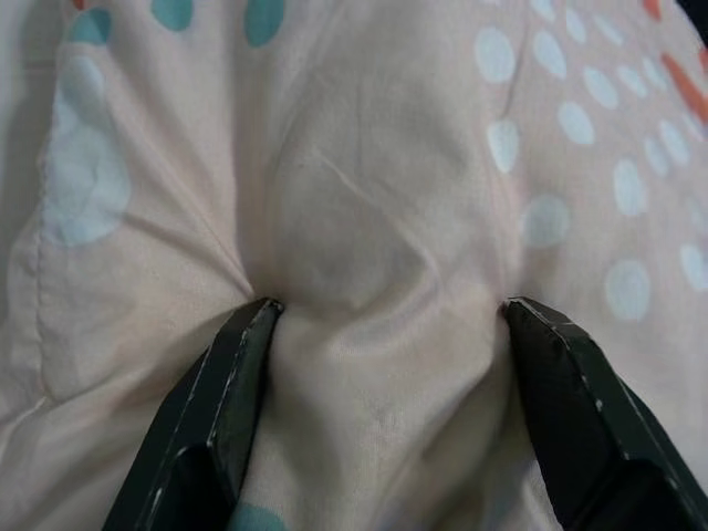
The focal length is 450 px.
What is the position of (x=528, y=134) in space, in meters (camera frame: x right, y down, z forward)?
(0.043, -0.033, 0.112)

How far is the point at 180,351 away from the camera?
0.306ft

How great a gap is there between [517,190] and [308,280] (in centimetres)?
5.5

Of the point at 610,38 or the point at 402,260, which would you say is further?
the point at 610,38

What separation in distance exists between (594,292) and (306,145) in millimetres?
77

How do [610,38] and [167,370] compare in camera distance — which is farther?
[610,38]

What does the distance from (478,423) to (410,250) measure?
3.9cm

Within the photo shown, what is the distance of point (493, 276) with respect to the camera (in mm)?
103

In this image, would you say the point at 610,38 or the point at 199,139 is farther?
the point at 610,38

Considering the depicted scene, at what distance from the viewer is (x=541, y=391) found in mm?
89

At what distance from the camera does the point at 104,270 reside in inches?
3.57

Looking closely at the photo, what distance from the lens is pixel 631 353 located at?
0.355 ft

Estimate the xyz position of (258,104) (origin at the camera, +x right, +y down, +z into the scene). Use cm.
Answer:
(-2.3, -3.7, 10.5)

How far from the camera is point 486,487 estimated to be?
92mm

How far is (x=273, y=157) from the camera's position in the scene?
102mm

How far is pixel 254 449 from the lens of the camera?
0.082 m

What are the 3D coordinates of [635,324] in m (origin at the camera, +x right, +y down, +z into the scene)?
(0.068, 0.015, 0.109)

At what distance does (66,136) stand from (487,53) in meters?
0.098

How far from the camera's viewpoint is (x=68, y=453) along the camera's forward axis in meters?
0.080

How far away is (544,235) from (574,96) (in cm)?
4.4

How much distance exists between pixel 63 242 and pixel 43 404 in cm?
3.1
